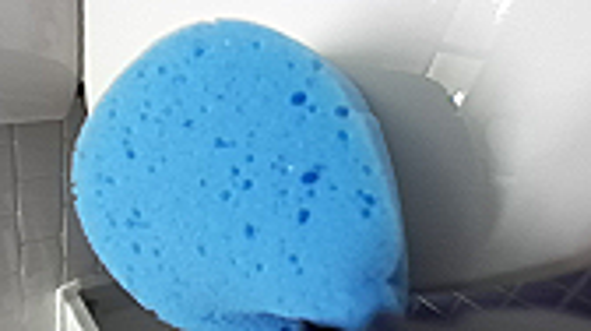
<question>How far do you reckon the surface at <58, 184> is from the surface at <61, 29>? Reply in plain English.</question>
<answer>Roughly 41.7 cm.</answer>
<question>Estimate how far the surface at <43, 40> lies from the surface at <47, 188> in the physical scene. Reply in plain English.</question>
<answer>It comes to 40.6 cm.</answer>
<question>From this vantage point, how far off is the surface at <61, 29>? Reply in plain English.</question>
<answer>Looks like 41.5 cm.</answer>
